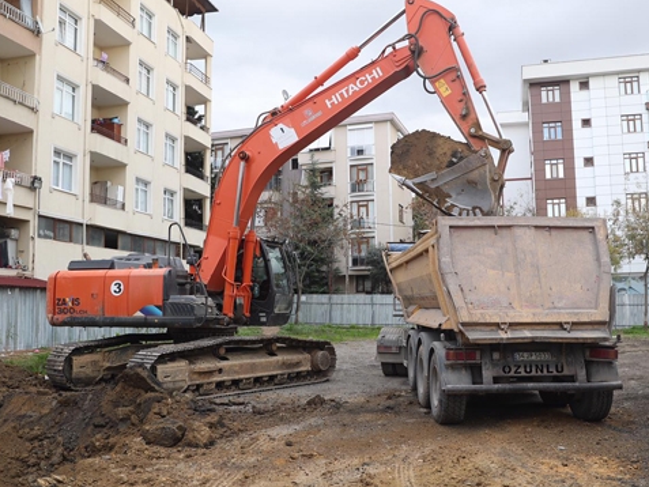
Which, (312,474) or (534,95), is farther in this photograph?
(534,95)

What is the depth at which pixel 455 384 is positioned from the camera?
738 centimetres

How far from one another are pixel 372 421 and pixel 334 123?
4.93 m

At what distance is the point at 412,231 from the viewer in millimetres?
49560

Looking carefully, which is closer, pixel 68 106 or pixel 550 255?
pixel 550 255

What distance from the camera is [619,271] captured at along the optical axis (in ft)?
142

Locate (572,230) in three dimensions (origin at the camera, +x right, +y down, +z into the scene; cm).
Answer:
(296, -15, 787)

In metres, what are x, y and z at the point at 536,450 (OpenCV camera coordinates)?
(2.10, 2.05, 6.53)

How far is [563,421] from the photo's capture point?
26.1 ft

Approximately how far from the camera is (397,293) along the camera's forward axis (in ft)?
37.8

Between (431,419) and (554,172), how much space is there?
42.5 metres

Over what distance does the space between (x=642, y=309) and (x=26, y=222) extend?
2622 cm

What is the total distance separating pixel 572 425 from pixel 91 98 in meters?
23.7

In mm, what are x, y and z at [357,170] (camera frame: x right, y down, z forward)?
(2461, -5446, 50159)

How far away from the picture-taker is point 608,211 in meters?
44.9

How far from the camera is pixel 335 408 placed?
372 inches

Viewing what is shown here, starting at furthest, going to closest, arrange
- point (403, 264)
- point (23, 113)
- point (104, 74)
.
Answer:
point (104, 74), point (23, 113), point (403, 264)

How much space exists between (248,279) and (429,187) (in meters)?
3.85

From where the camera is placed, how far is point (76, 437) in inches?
303

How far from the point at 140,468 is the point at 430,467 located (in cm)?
273

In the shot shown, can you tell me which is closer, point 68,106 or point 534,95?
point 68,106

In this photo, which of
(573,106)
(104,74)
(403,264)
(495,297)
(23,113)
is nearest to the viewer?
(495,297)

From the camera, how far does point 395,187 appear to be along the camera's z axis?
49.9m
